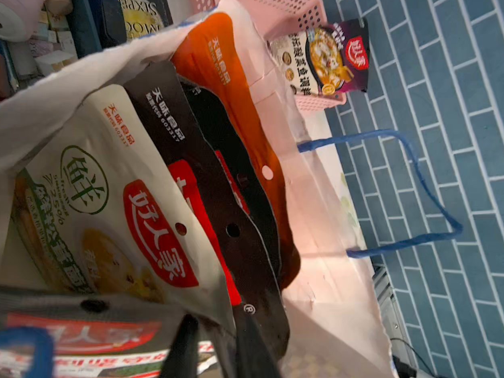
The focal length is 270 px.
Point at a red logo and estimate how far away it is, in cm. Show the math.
Pixel: (356, 52)
Endpoints: (351, 39), (361, 69)
Apparent size = √((361 - 351)² + (69 - 39)²) = 32 px
True size ≈ 7.1 cm
Distance from the camera = focal length × true size / apparent size = 270 × 7.1 / 32 = 59.9 cm
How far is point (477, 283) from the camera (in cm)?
60.8
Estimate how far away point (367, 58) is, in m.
0.643
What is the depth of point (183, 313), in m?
0.132
